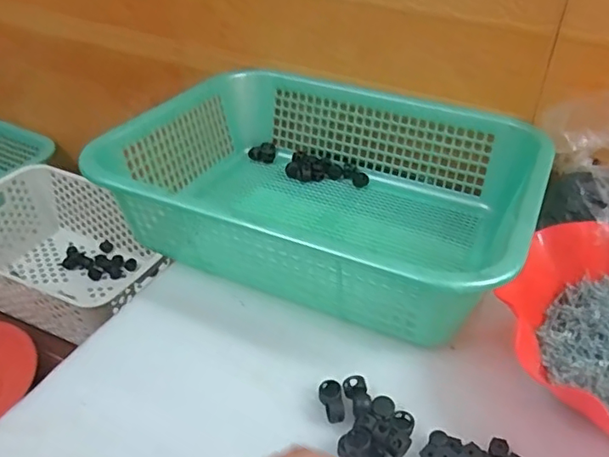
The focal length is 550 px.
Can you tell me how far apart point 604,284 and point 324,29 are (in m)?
0.43

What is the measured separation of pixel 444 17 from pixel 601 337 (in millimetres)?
354

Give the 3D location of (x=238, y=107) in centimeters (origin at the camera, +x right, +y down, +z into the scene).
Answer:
(-8.0, -14.8, 67.9)

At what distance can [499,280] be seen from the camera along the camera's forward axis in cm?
36.5

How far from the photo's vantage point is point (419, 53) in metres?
0.63

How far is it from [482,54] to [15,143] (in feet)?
2.96

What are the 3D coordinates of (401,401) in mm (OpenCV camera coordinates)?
(71, 126, 400)

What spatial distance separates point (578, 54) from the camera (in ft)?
1.71

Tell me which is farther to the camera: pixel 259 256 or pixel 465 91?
pixel 465 91

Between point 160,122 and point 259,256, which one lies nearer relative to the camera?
point 259,256

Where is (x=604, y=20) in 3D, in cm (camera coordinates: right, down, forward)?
(27.6, -19.1, 49.6)

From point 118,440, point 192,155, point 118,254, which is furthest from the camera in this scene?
point 118,254

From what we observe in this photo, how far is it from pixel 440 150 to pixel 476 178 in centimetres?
5.0

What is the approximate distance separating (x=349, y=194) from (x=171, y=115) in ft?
0.69

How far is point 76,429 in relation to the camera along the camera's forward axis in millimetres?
400

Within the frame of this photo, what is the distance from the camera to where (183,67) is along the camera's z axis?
2.592 feet

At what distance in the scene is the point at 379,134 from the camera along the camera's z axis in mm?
642

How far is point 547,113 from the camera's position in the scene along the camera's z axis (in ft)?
1.81

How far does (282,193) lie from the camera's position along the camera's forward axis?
617mm

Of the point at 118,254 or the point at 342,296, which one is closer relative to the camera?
the point at 342,296

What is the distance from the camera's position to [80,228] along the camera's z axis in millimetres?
909

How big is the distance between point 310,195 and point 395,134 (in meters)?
0.12

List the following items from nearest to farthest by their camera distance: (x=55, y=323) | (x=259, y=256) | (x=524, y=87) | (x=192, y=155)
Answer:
(x=259, y=256)
(x=524, y=87)
(x=192, y=155)
(x=55, y=323)
